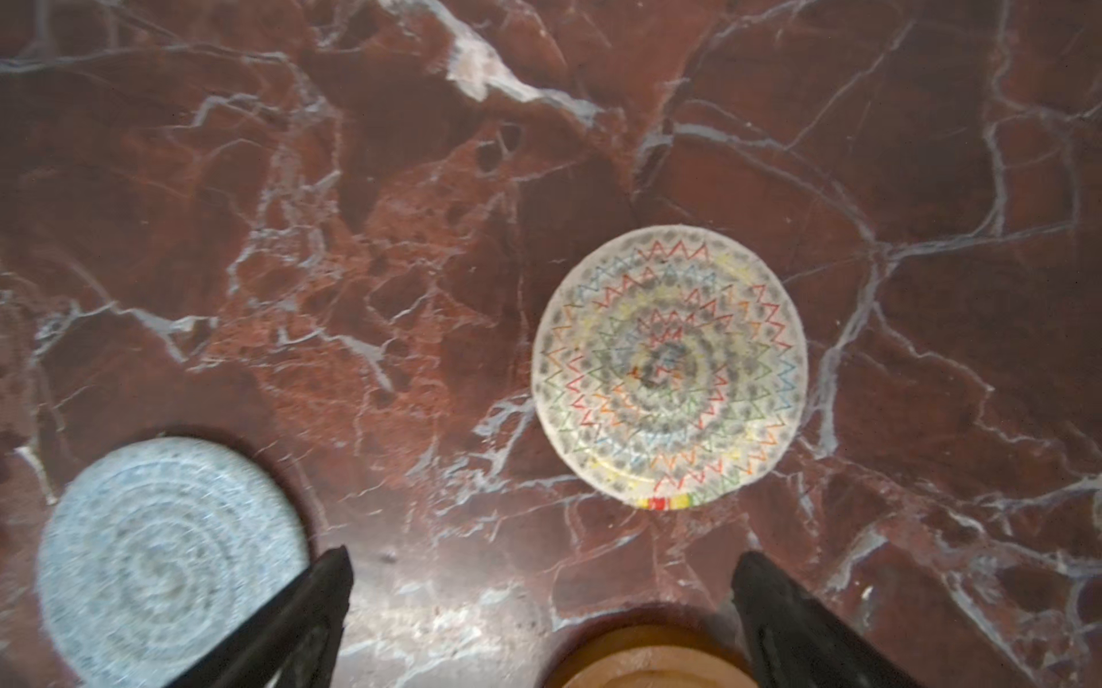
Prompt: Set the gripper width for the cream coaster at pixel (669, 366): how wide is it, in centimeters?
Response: Just about 10.8 centimeters.

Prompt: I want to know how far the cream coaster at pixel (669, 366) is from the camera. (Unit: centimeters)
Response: The depth is 15.4 centimeters.

